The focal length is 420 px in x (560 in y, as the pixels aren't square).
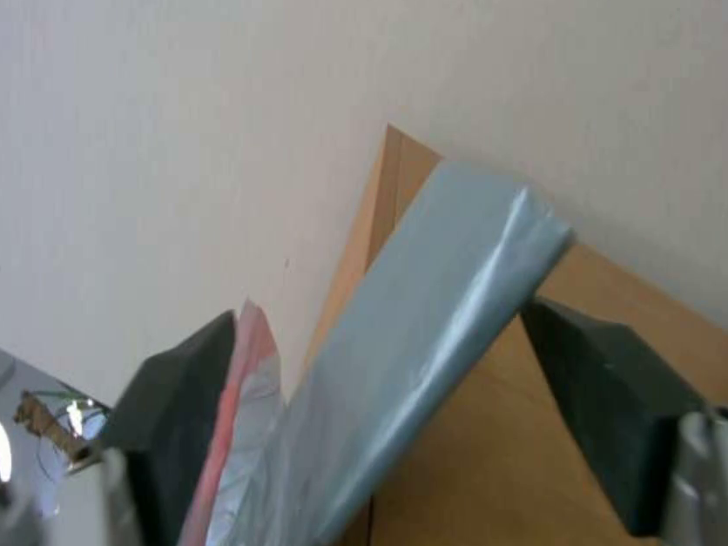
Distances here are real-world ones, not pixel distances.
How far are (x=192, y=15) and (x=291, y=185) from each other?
14.3 centimetres

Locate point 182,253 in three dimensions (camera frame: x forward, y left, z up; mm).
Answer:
(460, 201, 16)

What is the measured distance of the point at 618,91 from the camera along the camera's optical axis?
0.374 meters

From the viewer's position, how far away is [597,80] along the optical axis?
1.221 feet

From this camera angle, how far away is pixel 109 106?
1.344 ft

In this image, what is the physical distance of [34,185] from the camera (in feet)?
1.465

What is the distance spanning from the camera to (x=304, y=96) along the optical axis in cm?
39.2

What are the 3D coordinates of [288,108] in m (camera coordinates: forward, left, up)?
(0.397, 0.071, 0.116)

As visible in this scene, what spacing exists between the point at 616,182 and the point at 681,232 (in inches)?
3.06

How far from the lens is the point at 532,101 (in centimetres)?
38.1

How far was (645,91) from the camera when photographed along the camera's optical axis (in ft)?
1.223

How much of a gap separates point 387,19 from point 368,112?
2.40 inches

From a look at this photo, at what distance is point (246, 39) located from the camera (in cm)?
37.9

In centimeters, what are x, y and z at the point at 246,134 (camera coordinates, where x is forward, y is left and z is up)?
(40.8, 11.4, 10.1)

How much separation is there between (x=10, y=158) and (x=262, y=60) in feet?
0.977

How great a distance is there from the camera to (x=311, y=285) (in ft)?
1.506

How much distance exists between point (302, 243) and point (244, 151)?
9.0cm
